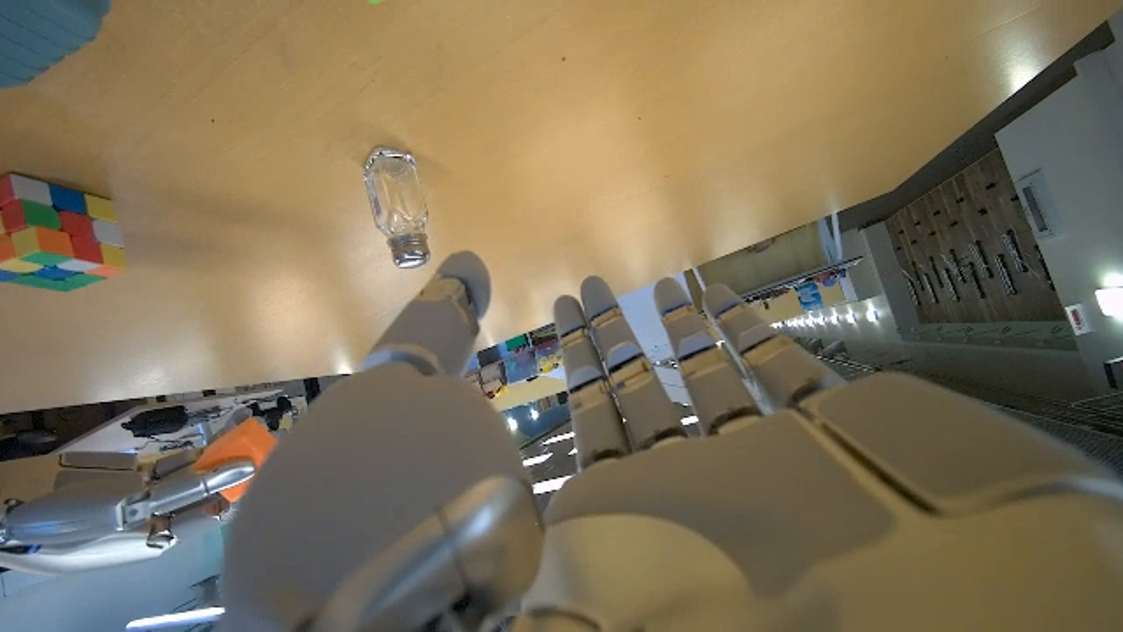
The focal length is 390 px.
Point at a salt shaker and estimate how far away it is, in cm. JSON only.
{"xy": [395, 204], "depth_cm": 35.6}
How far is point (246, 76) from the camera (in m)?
0.25
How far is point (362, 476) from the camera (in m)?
0.07
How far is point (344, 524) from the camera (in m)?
0.06
